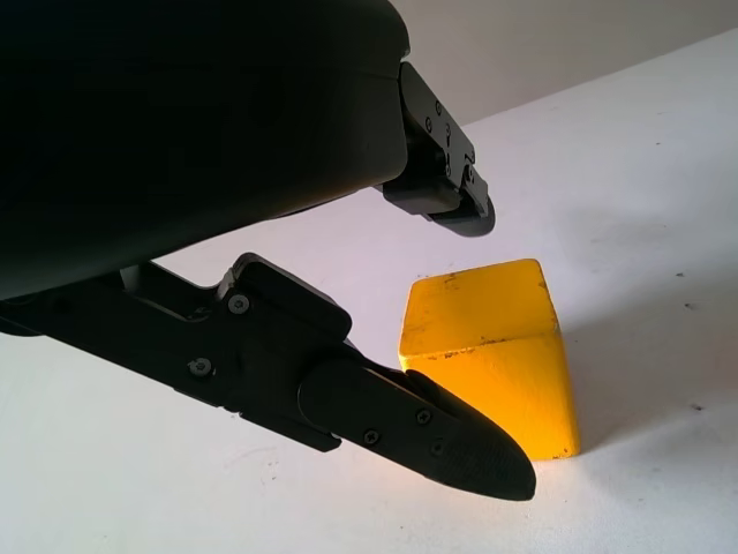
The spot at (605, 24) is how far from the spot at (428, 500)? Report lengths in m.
0.489 meters.
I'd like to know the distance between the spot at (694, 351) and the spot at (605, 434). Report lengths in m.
0.050 meters.
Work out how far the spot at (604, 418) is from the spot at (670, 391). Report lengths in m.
0.025 meters.
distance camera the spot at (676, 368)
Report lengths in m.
0.167 meters.
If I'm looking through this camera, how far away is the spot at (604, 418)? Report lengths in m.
0.162 meters.
